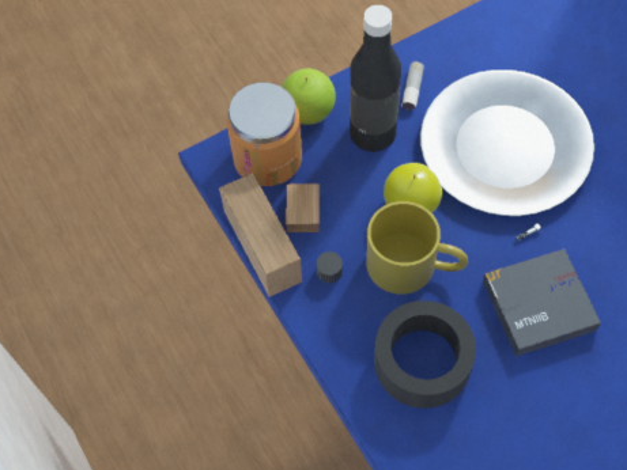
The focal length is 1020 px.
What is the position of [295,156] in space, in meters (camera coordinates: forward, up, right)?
(1.247, 0.096, -0.022)

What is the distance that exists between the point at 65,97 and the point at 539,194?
4.184 feet

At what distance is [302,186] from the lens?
1.249 meters

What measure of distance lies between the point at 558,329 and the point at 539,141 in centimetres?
26.4

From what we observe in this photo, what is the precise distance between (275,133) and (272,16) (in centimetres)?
116.4

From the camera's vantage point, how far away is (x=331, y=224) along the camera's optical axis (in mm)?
1249

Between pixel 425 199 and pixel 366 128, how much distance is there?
12.2 cm

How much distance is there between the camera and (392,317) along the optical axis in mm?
1139

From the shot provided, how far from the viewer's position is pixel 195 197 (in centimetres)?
207.4

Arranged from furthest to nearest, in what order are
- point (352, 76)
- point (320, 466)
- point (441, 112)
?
1. point (320, 466)
2. point (441, 112)
3. point (352, 76)

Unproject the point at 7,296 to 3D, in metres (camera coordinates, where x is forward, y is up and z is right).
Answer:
(1.984, -0.121, -0.597)

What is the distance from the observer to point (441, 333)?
117.0 centimetres

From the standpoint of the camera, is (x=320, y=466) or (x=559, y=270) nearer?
(x=559, y=270)

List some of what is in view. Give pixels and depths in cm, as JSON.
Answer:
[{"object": "jar", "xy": [264, 133], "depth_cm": 117.9}, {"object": "block", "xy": [302, 208], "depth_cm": 123.5}, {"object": "bottle", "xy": [374, 84], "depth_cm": 116.9}, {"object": "mug", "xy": [405, 243], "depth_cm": 122.9}]

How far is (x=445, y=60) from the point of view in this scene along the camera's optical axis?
135.7cm

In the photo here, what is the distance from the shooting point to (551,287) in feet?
3.859

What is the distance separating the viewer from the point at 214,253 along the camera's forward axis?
2015mm

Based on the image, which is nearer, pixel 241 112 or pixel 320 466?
pixel 241 112
